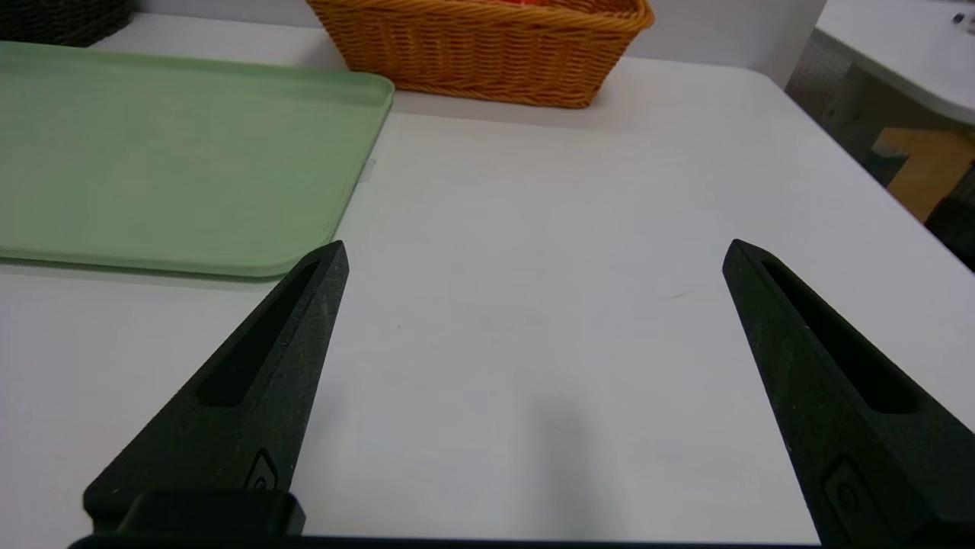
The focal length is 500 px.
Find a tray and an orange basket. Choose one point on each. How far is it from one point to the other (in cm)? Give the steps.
Tray: at (167, 152), depth ~ 34.1 cm
Orange basket: at (487, 49), depth ~ 40.9 cm
Gap in the image plane ~ 24.5 cm
Depth gap = 40.9 - 34.1 = 6.8 cm
Total distance = sqrt(gap in the image plane**2 + depth gap**2) = sqrt(24.5**2 + 6.8**2) = 25.4 cm
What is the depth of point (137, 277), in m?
0.255
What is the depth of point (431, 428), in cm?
20.7
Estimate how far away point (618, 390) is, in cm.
22.8
